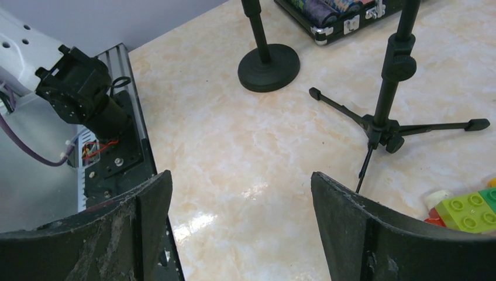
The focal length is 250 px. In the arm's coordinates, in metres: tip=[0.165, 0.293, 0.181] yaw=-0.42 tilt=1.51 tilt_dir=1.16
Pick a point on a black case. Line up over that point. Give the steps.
Black case: at (352, 21)
Spot straight below the gripper: (281, 249)
Offset right in the image ≈ 0.153 m
Offset up in the image ≈ 0.336 m
Image right, in the arm's axes = (cos(yaw), sin(yaw)) = (cos(-0.42), sin(-0.42)) = (0.913, -0.408)
Image up, in the arm's axes = (-sin(yaw), cos(yaw)) = (0.408, 0.913)
Move = offset right × image right + offset up × image up = 0.153 × (0.913, -0.408) + 0.336 × (0.408, 0.913) = (0.277, 0.244) m
Target = tip + move = (0.165, 0.293) + (0.277, 0.244) = (0.442, 0.537) m
Length of the move = √(0.277² + 0.244²) = 0.369 m
Already lined up (within 0.02 m)? 0.369 ≥ 0.02, so no
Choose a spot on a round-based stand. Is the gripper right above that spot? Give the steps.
Round-based stand: at (264, 77)
Spot straight below the gripper: (281, 249)
Offset right in the image ≈ -0.004 m
Offset up in the image ≈ 0.266 m
Image right, in the arm's axes = (cos(yaw), sin(yaw)) = (cos(-0.42), sin(-0.42)) = (0.913, -0.408)
Image up, in the arm's axes = (-sin(yaw), cos(yaw)) = (0.408, 0.913)
Move = offset right × image right + offset up × image up = -0.004 × (0.913, -0.408) + 0.266 × (0.408, 0.913) = (0.105, 0.244) m
Target = tip + move = (0.165, 0.293) + (0.105, 0.244) = (0.270, 0.537) m
Length of the move = √(0.105² + 0.244²) = 0.266 m
Lined up (within 0.02 m)? 0.266 ≥ 0.02, so no
